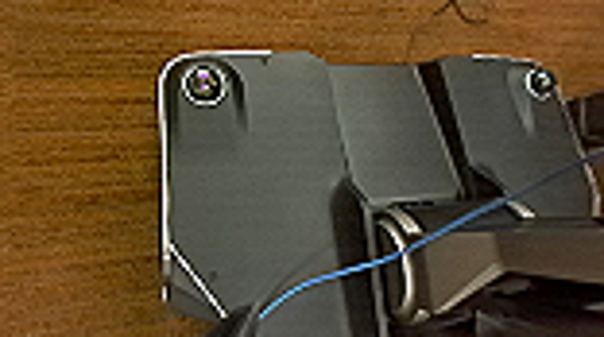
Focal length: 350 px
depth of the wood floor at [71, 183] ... 66.0 cm
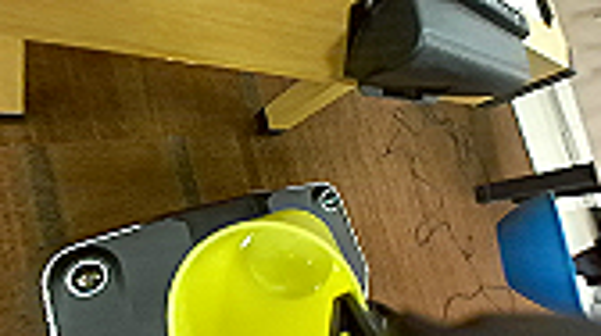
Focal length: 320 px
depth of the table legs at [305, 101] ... 92.0 cm
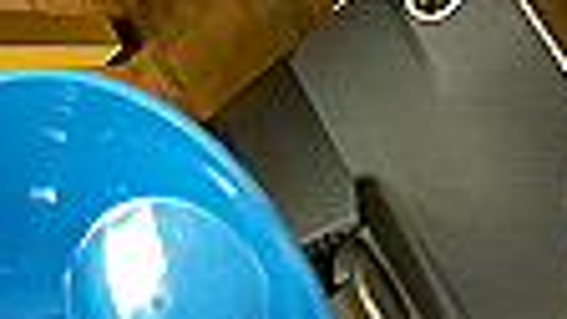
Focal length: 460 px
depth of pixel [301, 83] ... 56.2 cm
